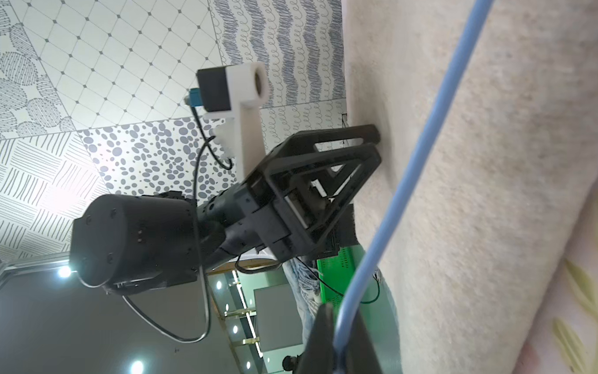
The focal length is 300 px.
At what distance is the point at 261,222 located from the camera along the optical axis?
241mm

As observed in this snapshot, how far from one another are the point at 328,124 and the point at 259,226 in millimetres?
533

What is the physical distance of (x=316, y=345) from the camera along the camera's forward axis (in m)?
0.08

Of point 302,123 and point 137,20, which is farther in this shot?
point 302,123

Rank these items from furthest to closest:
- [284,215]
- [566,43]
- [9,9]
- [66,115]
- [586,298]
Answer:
1. [66,115]
2. [9,9]
3. [284,215]
4. [586,298]
5. [566,43]

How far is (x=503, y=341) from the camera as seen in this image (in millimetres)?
150

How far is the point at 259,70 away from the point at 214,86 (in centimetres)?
3.7

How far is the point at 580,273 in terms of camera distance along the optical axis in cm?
11.5

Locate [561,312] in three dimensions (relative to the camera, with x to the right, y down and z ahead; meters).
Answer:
(0.122, 0.054, 0.130)

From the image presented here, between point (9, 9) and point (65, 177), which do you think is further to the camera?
point (65, 177)

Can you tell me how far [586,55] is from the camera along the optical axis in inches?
2.69

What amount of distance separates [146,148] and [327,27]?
1.641 ft

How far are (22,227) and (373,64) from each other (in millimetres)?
995

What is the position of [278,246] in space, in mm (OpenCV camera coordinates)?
(-14, 42, 245)

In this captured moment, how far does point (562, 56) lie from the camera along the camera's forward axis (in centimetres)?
7.1

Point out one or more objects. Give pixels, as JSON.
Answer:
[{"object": "thin blue wire hanger", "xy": [442, 113]}]

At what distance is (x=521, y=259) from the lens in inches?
4.74

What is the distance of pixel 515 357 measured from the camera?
0.16 meters
